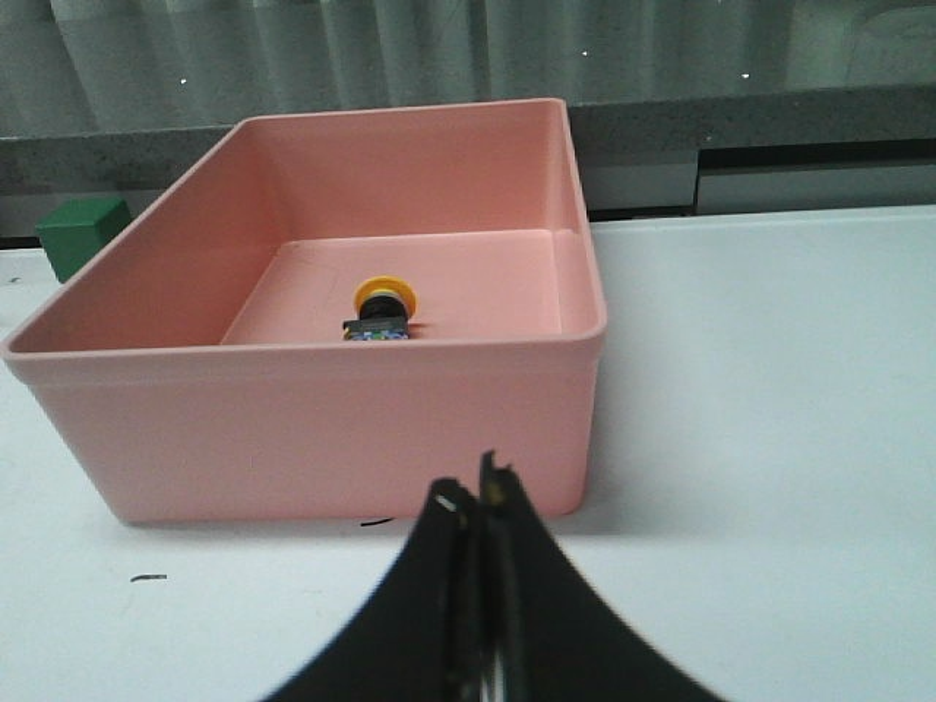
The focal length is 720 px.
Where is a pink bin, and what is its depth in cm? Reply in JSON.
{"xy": [323, 426], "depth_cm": 29.4}
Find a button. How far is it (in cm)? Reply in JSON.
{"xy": [385, 304], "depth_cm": 42.4}
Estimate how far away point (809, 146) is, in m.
0.560
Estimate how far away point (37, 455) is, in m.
0.389
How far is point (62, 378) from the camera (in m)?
0.284
